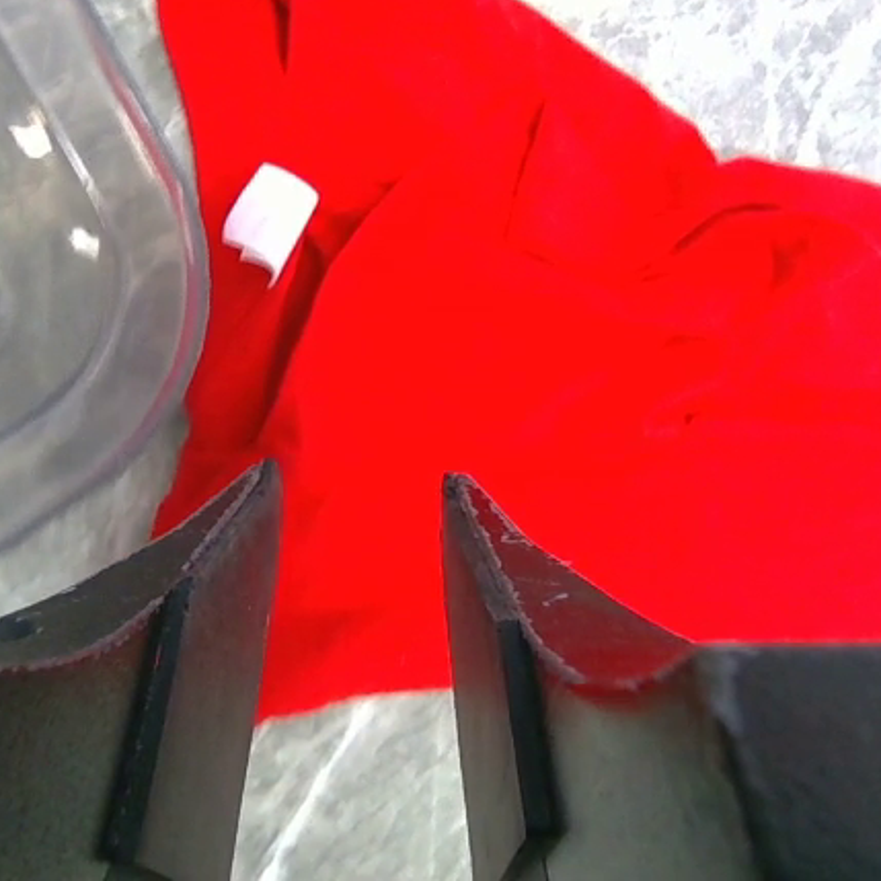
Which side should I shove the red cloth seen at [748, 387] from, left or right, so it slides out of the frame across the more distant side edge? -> Right.
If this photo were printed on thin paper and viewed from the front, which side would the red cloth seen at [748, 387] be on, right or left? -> Right.
